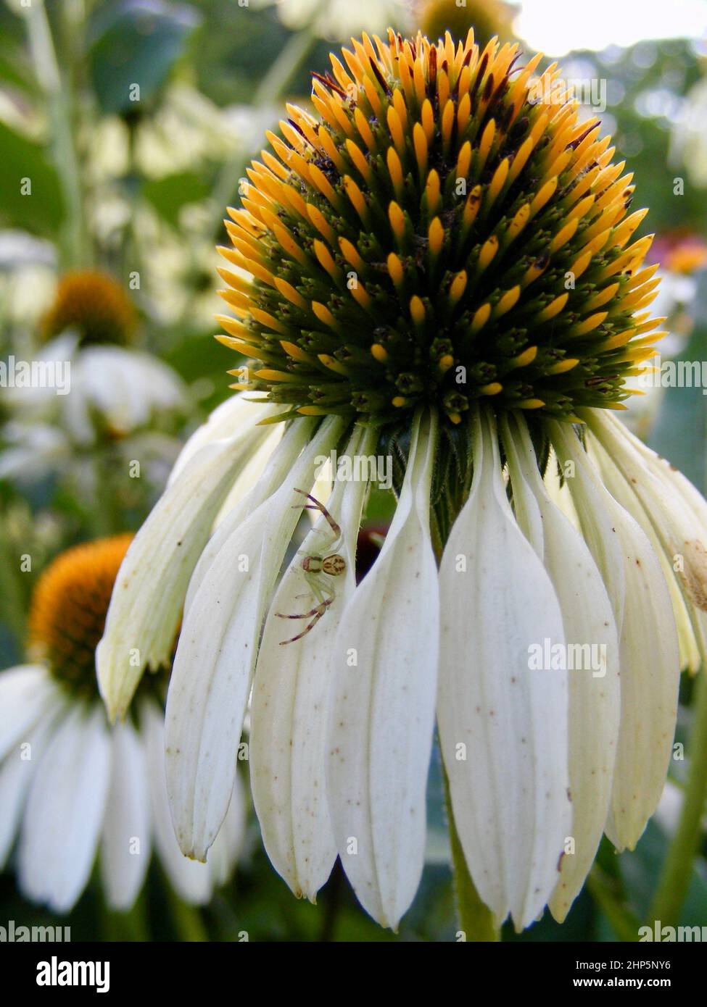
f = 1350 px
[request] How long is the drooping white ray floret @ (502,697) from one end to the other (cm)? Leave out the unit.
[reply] 3.7
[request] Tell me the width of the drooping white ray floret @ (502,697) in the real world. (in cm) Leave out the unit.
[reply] 0.9
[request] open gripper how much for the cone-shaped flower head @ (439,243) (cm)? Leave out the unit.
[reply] 3.2
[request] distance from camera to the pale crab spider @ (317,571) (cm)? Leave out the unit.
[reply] 10.5
